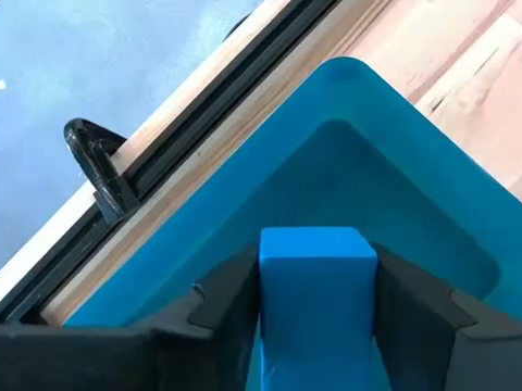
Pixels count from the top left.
Estimate the straight-line distance from the gripper tips to the blue block @ (317, 285).
approx. 20 millimeters

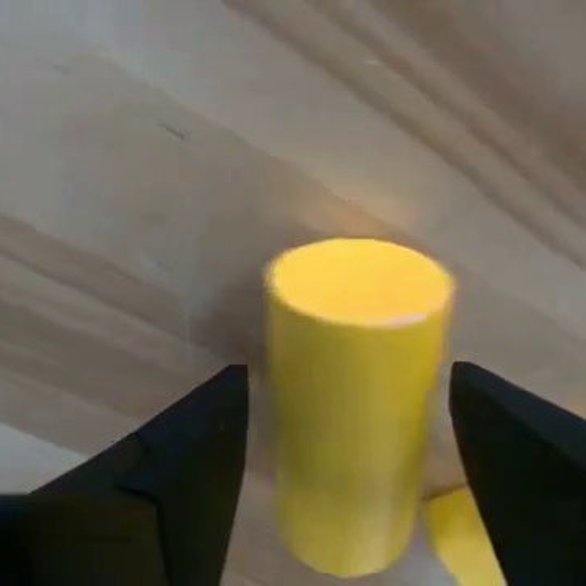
Estimate the straight-line distance from the gripper tips to the yellow cylinder block @ (357, 391).
approx. 21 millimeters

